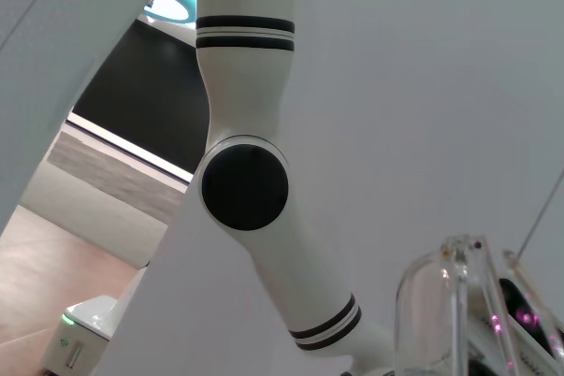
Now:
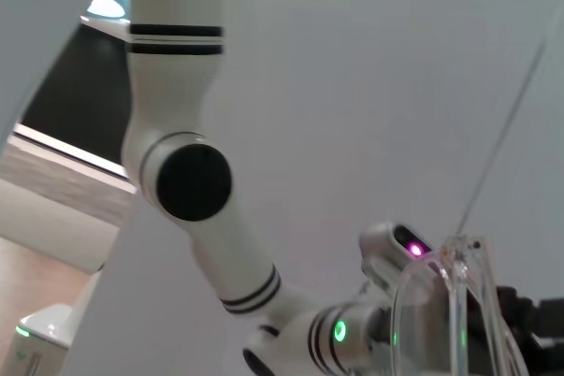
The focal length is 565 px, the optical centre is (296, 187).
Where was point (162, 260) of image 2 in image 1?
[207, 263]
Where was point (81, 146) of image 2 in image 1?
[139, 143]
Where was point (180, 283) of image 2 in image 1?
[223, 288]
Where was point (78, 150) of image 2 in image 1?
[135, 147]
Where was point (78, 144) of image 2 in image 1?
[136, 141]
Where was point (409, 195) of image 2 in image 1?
[466, 218]
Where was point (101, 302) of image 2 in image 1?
[144, 299]
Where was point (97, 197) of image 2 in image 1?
[150, 195]
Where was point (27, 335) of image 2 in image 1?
[72, 323]
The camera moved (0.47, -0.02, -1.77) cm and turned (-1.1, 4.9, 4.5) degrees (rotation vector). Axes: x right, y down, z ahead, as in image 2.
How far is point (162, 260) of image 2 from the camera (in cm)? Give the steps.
Same point in image 1: (207, 263)
Lens distortion: small
With the camera's turn undone = (207, 263) rotated by (1.1, -4.9, -4.5) degrees = (163, 262)
Shift in y = 262 - 260 = 2 px, too small to triangulate
Estimated depth ≈ 71.9 cm
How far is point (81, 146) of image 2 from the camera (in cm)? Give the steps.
Same point in image 1: (139, 143)
Lens distortion: small
With the camera's turn undone = (139, 143) rotated by (1.1, -4.9, -4.5) degrees = (82, 145)
Shift in x = 82 - 81 = 1 px, too small to triangulate
Estimated depth ≈ 433.4 cm
